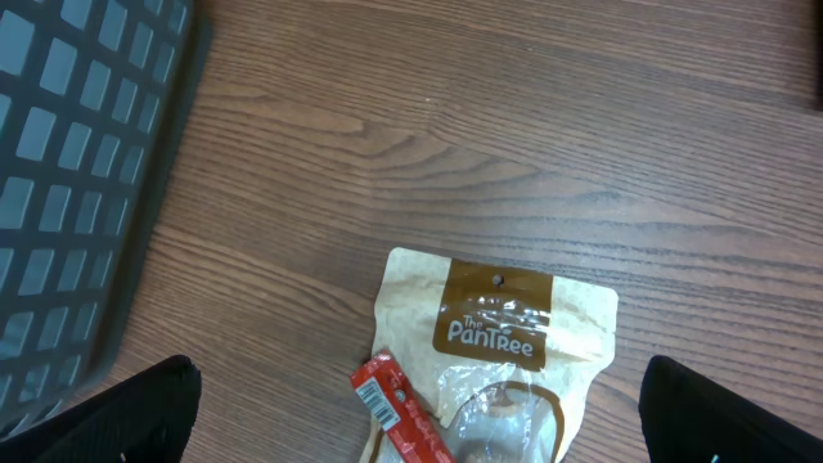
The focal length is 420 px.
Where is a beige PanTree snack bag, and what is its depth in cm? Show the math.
Location: (495, 333)
Opposite edges: (373, 345), (589, 383)
Apparent span = sqrt((589 - 373)^2 + (383 - 345)^2) = 219 px
True span: about 14.5 cm
Distance = focal length * true span / apparent span = 420 * 14.5 / 219 = 27.8 cm
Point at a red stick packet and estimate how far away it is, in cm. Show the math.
Location: (381, 383)
Opposite edges: (383, 429), (419, 405)
Apparent span = sqrt((419 - 383)^2 + (429 - 405)^2) = 43 px
True span: about 2.9 cm
Distance = focal length * true span / apparent span = 420 * 2.9 / 43 = 28.3 cm
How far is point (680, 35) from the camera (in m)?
0.287
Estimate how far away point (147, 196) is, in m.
0.309
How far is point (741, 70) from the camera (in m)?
0.279
